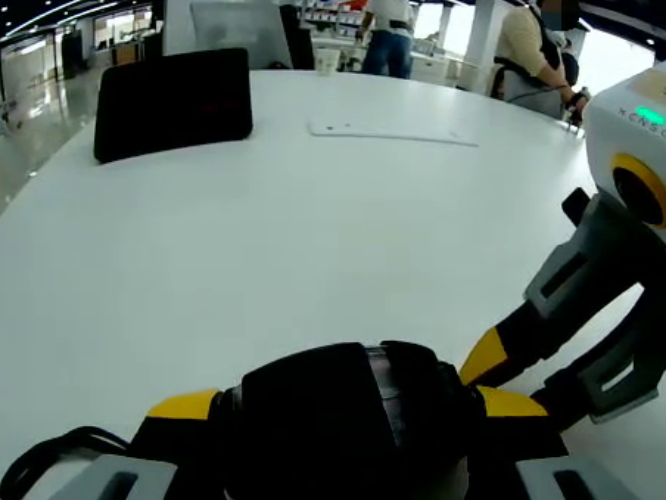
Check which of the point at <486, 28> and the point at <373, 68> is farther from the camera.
The point at <486, 28>
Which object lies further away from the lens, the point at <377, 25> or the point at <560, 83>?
The point at <377, 25>
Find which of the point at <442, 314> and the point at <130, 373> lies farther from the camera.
The point at <442, 314>
